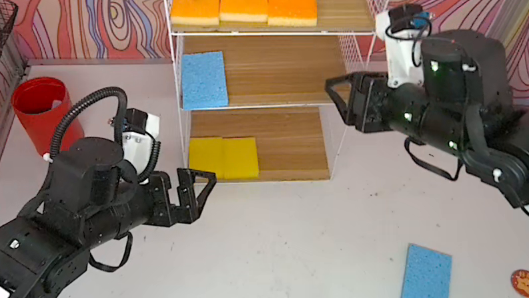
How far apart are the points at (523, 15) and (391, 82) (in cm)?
80.0
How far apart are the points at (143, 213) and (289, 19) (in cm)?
33.1
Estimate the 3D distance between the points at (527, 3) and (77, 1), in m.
1.043
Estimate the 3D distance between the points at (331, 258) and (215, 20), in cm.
49.9
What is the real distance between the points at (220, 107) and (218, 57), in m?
0.110
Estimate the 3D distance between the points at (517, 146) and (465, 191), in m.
0.643
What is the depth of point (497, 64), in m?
0.438
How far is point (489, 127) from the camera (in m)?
0.456
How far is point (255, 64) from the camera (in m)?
0.881
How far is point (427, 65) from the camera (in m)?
0.467
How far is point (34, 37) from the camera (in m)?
1.221
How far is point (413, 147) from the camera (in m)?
1.083
